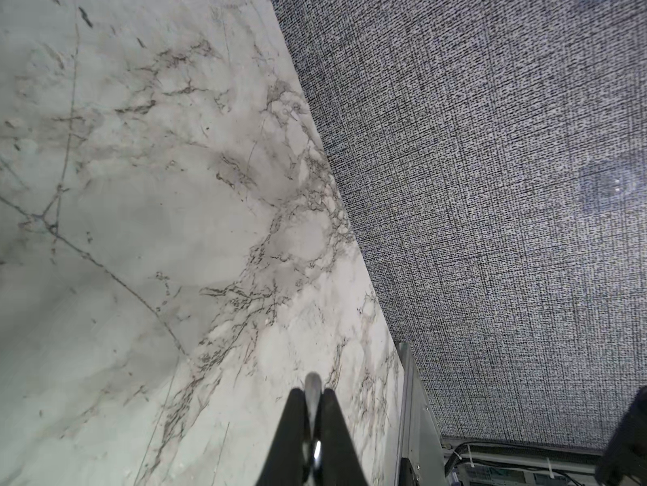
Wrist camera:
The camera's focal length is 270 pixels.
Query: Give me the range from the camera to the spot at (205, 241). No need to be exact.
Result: ~7 inches
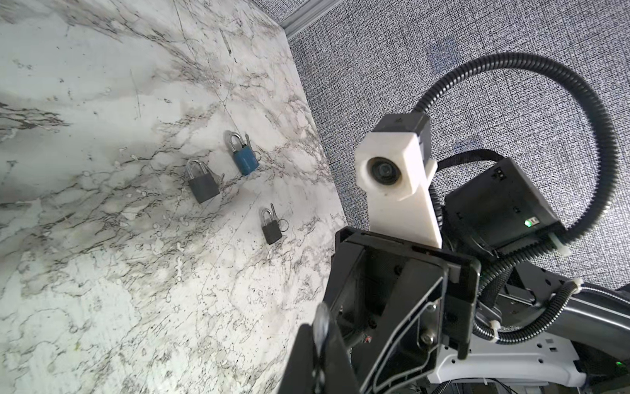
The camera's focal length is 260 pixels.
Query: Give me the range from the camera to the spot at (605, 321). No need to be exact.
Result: ~11 inches
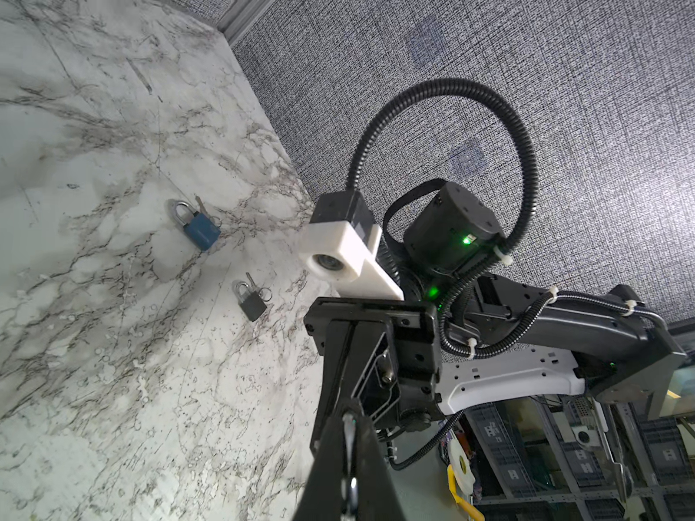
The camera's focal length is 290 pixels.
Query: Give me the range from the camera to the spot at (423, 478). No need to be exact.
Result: ~24 inches
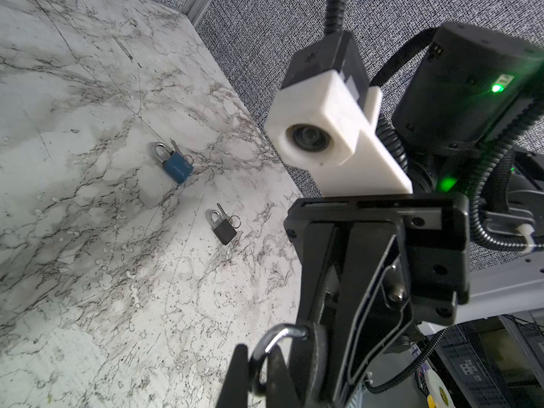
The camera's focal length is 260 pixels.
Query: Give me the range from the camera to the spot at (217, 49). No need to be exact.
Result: ~28 inches
